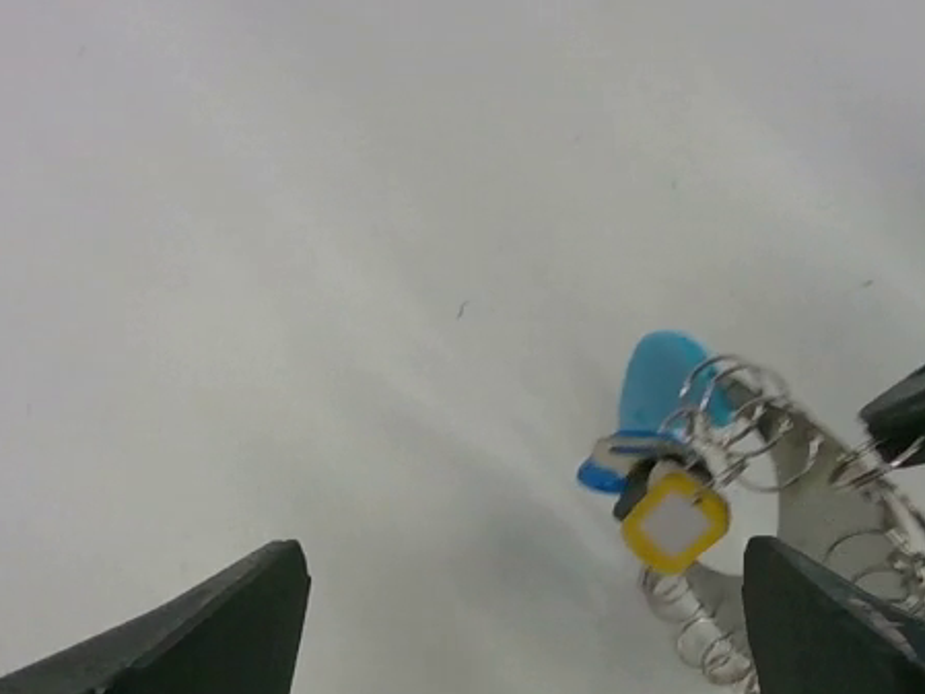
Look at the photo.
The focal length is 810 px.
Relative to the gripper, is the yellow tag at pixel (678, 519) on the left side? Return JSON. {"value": false}
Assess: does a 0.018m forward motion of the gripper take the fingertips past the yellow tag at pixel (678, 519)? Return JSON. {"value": false}
